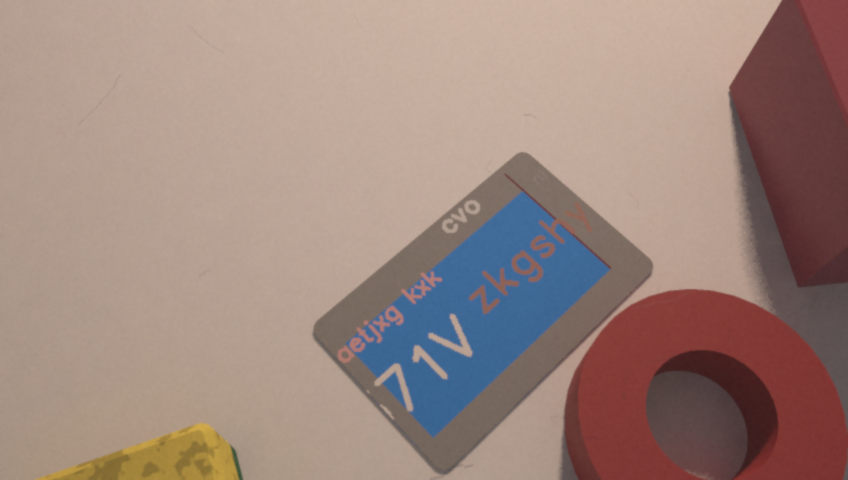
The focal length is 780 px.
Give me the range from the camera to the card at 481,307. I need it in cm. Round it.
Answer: 22cm.
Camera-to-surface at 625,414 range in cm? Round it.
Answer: 19cm.
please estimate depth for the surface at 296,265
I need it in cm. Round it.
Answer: 22cm.
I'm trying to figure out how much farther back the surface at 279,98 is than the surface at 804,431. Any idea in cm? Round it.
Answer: 6cm.
